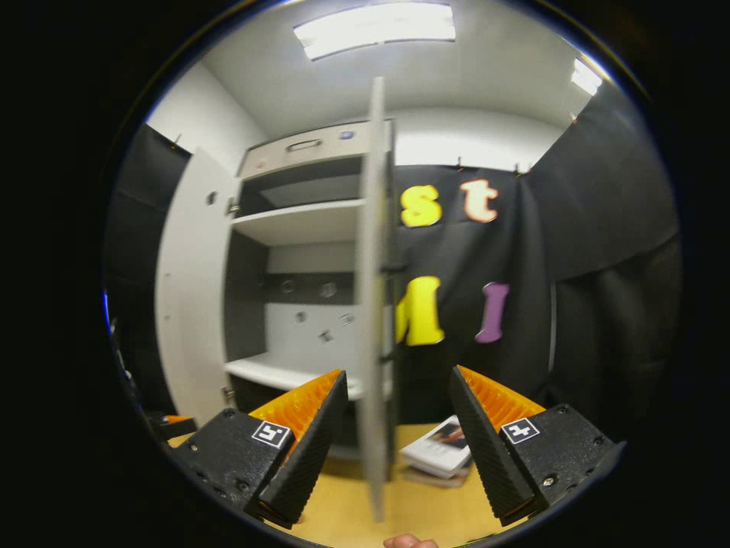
Looking at the point at [256, 267] and the point at [475, 138], the one further back is the point at [475, 138].
The depth at the point at [269, 314] is 0.831 meters.
The point at [278, 348] sits 0.803 meters from the camera.
The point at [461, 317] sits 0.831 meters from the camera.
The range from the camera to the point at [255, 313] is 0.821 meters.
